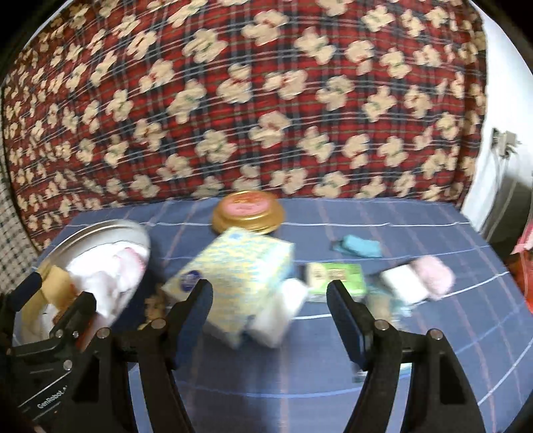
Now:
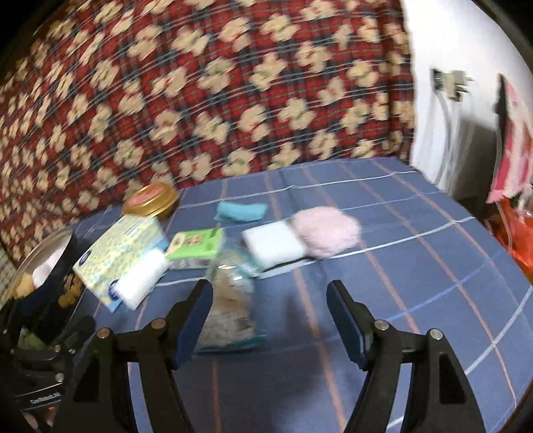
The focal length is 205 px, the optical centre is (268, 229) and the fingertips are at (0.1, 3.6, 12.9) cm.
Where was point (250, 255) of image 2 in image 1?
[394, 298]
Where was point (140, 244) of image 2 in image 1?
[279, 274]
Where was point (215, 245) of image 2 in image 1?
[362, 284]
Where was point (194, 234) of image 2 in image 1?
[334, 268]
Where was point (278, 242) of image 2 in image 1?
[413, 287]
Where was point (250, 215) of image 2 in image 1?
[370, 252]
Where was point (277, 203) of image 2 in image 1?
[381, 240]
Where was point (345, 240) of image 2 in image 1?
[449, 287]
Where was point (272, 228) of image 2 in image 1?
[404, 273]
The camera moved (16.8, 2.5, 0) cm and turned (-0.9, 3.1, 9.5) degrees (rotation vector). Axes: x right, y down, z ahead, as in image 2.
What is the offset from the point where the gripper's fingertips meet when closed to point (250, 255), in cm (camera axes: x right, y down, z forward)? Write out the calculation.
Match in image 1: (394, 298)
Lens distortion: too large to triangulate
Depth ~ 20.3 cm
Right of the camera = (x - centre x) * depth / focal length = (250 - 268) * 20.3 / 205 = -1.8 cm
Down from the camera = (y - centre y) * depth / focal length = (255 - 229) * 20.3 / 205 = 2.6 cm
Offset = (right, down, depth) - fingertips = (-1.8, 2.6, 20.3) - (0.1, 3.6, 12.9) = (-1.9, -1.0, 7.4) cm
Between the fingers? no
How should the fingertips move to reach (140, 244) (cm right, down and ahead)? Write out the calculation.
Match in image 1: (279, 274)
Lens distortion: too large to triangulate
Depth ~ 22.1 cm
Right of the camera ~ -16.2 cm
Down from the camera ~ 1.9 cm
Offset = (right, down, depth) - fingertips = (-16.2, 1.9, 22.1) - (0.1, 3.6, 12.9) = (-16.3, -1.7, 9.2) cm
Between the fingers? no
